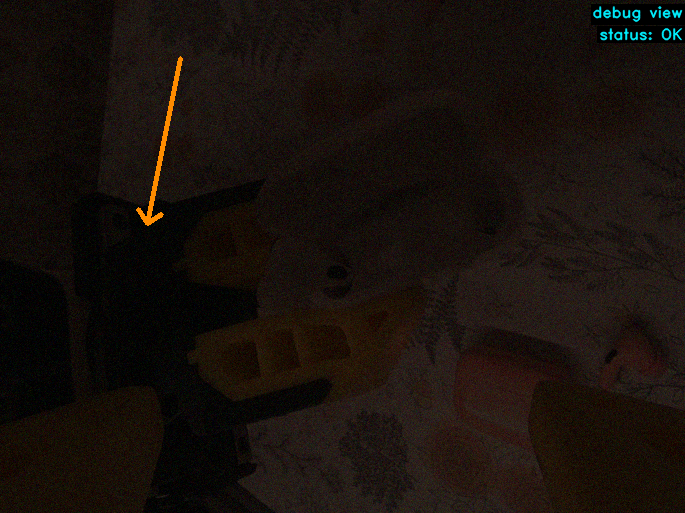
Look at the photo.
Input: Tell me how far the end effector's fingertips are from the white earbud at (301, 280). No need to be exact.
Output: 3 centimetres in a straight line.
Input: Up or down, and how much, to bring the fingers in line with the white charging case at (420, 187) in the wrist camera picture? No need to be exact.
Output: Should be 3 centimetres up.
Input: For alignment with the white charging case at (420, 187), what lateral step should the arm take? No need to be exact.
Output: It's 2 centimetres right.
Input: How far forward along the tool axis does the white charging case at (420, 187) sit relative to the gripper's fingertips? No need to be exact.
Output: The white charging case at (420, 187): 4 centimetres.
